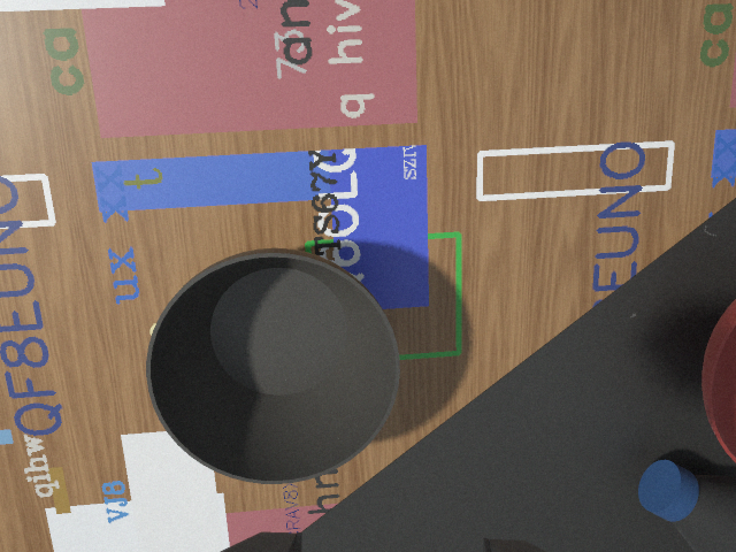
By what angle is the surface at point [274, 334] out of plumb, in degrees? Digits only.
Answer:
90
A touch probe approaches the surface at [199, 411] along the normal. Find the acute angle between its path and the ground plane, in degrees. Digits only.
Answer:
21
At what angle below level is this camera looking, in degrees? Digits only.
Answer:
73
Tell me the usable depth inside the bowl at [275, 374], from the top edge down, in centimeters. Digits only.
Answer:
5
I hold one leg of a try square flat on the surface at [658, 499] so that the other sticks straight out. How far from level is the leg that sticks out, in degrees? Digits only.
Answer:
0
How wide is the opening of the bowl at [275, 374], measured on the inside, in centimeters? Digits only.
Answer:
11
